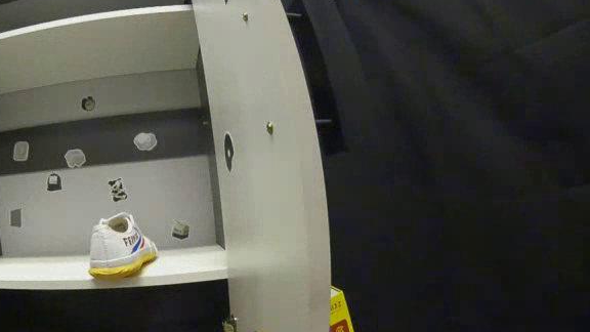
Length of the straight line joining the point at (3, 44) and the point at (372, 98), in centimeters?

102.4 centimeters.

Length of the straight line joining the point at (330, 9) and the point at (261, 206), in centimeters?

112.9 centimeters.

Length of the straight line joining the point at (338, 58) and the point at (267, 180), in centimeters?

95.5 centimeters.

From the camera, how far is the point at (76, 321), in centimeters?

50.1 centimeters.

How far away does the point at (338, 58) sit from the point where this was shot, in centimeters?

106.5 centimeters.

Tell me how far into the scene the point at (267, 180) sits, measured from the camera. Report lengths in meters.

0.225 meters.

